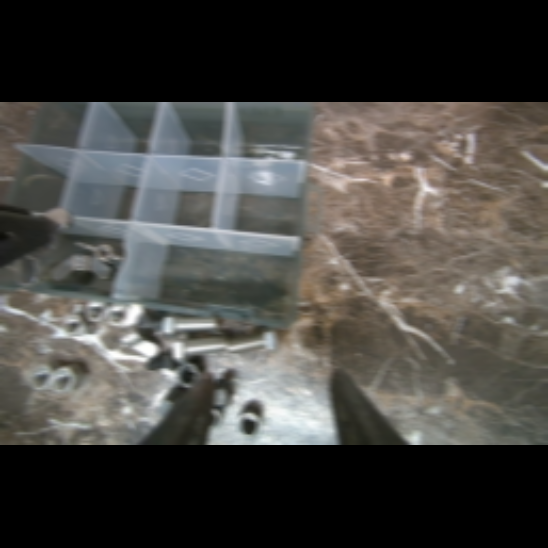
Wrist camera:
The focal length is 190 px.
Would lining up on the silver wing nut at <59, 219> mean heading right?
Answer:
no
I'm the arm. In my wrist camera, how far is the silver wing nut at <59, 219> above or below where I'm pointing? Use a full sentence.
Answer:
According to the wrist camera, the silver wing nut at <59, 219> sits relative to the claw's center line at 5.8 cm up.
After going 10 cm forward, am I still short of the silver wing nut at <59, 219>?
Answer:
no
